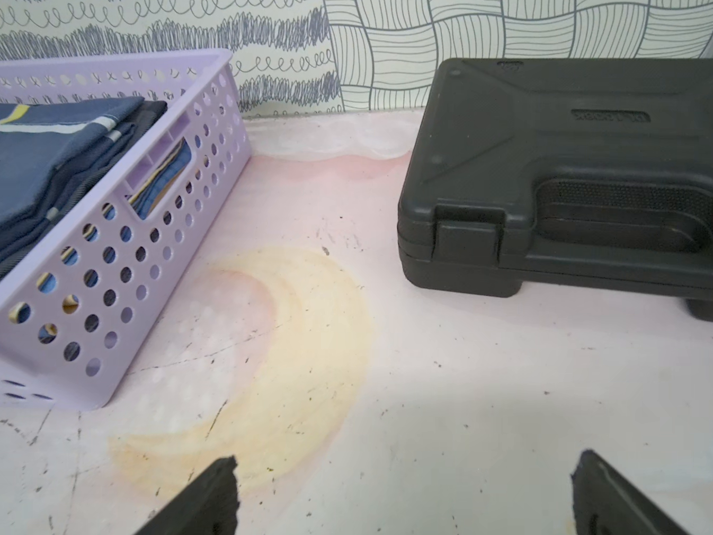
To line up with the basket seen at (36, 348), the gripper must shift left.
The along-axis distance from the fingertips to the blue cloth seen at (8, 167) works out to 16.6 cm.
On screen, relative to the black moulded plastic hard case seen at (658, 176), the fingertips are lower.
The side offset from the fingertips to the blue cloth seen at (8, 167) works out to 25.2 cm to the left.
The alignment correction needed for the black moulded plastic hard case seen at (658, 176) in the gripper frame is 13.4 cm to the right and 4.6 cm up.
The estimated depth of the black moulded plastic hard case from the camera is 18.8 cm.
